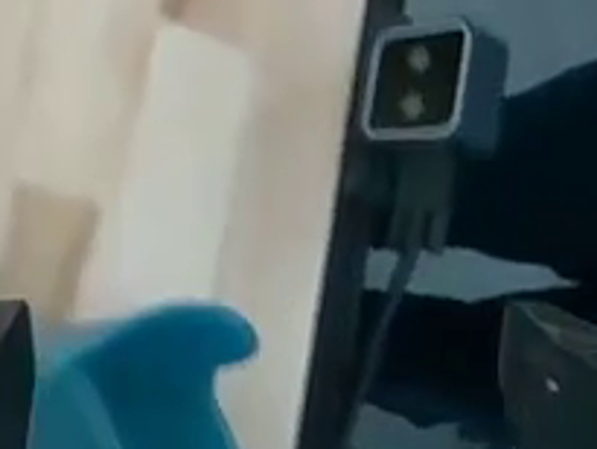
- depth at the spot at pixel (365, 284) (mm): 375
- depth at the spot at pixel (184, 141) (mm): 326
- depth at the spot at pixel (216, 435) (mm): 277
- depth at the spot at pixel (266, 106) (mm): 351
